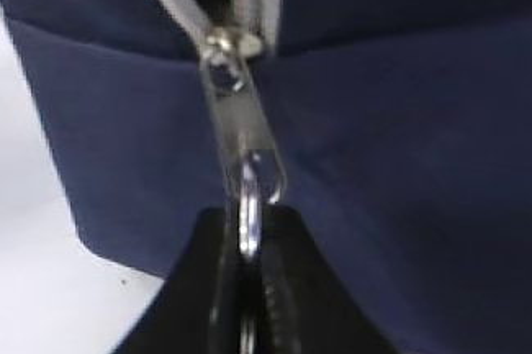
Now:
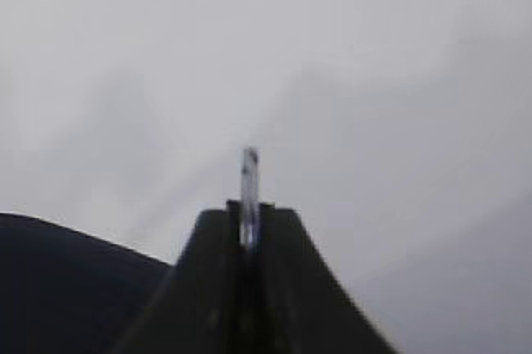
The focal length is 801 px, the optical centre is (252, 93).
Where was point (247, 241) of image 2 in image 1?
on the gripper
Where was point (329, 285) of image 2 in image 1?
on the gripper
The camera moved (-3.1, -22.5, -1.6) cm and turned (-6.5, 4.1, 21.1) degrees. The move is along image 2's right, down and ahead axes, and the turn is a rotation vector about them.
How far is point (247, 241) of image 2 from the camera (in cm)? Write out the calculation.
Match in image 1: it moves with the camera, so can't triangulate
Depth by eye: about 10.5 cm
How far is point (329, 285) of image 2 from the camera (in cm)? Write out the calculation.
Match in image 1: it moves with the camera, so can't triangulate
Depth by eye: about 9.4 cm
